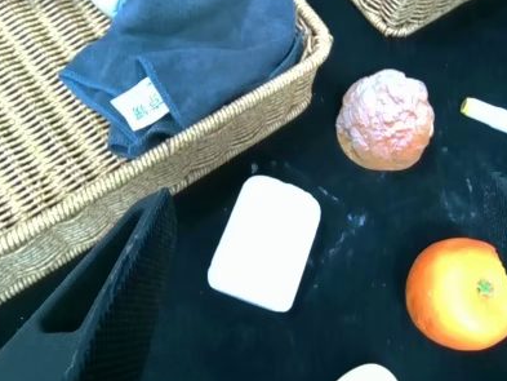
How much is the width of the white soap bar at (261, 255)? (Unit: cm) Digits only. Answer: 5.8
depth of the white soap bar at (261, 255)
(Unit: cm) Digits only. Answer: 27.7
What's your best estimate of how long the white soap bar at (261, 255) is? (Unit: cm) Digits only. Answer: 8.4
